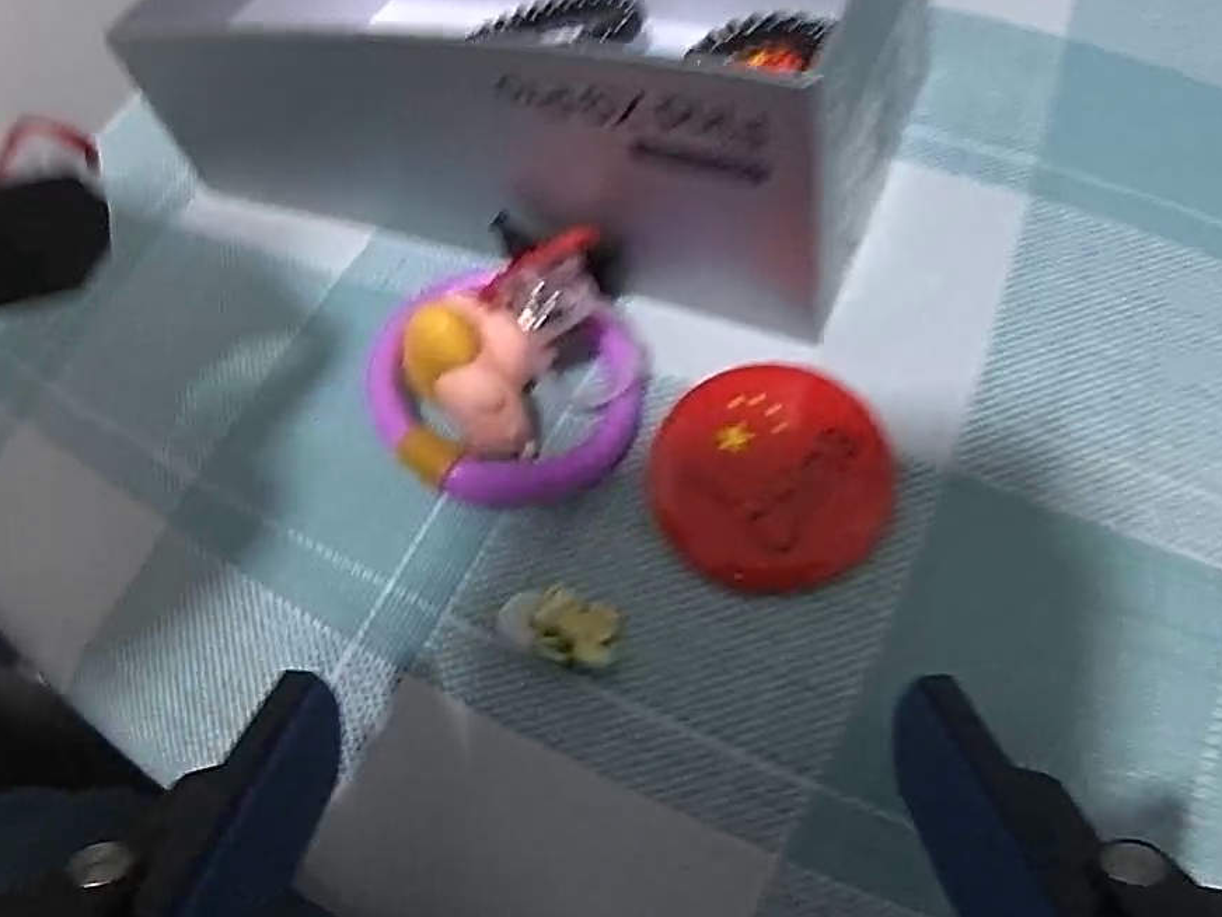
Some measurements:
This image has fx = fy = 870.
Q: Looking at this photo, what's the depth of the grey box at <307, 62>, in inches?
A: 6.0 inches.
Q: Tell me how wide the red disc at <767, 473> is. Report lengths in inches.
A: 1.7 inches.
